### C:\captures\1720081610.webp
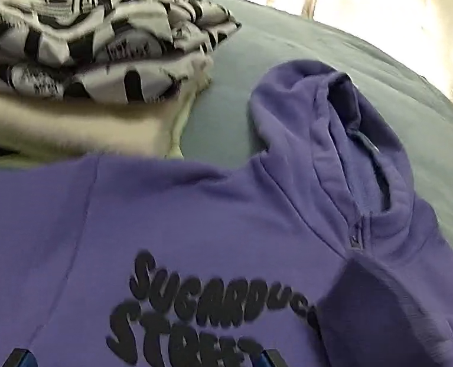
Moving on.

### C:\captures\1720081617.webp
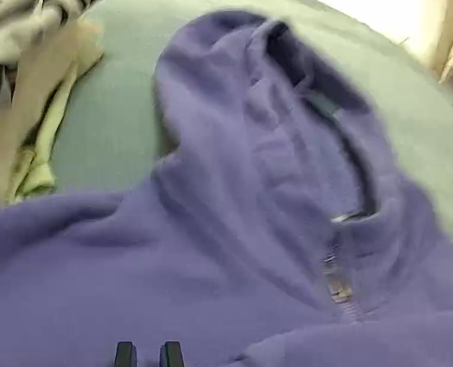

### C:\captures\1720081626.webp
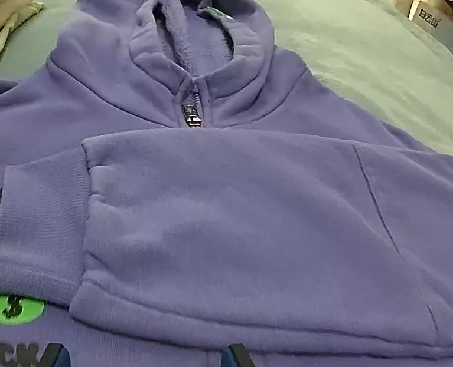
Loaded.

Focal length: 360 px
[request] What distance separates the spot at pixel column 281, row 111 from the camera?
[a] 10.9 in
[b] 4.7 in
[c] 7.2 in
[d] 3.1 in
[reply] a
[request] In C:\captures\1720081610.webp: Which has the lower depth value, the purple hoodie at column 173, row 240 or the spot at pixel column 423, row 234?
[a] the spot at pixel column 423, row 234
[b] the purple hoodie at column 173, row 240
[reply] b
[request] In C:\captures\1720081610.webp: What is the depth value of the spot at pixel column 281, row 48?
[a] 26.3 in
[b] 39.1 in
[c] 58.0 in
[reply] a
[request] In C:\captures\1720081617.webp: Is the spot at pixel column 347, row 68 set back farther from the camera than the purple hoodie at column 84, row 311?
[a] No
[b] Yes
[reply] b
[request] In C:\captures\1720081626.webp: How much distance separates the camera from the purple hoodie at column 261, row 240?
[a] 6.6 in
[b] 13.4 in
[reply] a
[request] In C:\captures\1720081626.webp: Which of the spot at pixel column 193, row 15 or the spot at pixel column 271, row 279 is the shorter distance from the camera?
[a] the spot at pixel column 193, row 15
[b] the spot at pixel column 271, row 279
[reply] b
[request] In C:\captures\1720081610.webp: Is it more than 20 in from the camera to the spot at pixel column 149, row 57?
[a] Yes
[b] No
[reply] b
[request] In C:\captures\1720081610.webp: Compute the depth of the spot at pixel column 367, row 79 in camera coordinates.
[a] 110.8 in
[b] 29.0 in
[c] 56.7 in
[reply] b
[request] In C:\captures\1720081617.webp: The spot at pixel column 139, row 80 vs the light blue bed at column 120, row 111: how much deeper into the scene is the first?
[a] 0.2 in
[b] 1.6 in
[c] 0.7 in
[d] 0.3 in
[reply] b
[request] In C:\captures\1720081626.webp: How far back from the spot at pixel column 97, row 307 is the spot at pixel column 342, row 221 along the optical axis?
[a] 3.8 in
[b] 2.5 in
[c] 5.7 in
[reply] b
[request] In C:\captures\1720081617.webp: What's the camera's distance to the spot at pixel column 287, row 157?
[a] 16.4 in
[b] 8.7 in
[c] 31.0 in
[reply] b
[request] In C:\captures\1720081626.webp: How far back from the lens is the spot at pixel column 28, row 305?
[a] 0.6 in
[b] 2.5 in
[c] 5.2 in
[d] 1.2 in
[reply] c
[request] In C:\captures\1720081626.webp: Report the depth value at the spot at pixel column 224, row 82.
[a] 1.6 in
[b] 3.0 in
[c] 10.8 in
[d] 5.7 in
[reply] c
